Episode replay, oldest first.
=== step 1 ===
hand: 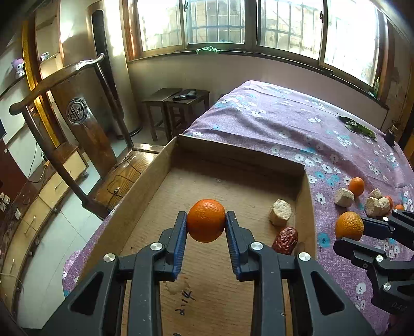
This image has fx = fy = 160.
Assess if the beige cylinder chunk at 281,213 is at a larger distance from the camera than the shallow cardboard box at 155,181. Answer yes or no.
No

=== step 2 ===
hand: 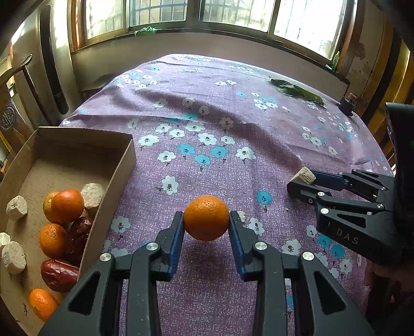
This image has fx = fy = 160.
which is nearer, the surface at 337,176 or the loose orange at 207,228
loose orange at 207,228

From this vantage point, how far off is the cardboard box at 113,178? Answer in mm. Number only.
120

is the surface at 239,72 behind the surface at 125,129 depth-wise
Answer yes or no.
Yes

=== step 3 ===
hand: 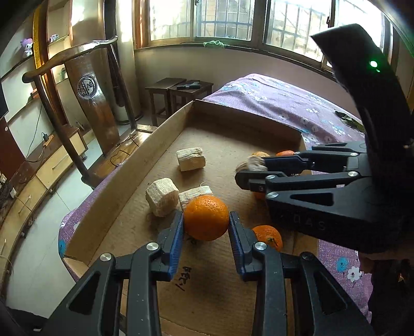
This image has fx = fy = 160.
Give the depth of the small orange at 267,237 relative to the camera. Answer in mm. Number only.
120

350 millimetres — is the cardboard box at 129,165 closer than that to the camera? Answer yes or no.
Yes

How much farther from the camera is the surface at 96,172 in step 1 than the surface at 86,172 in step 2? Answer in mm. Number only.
1191

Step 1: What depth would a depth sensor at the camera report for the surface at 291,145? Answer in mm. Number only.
298

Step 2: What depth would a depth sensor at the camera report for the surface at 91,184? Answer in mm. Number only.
129

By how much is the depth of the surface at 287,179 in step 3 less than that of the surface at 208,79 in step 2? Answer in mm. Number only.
254

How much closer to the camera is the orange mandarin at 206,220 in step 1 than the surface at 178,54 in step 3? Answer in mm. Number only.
1140

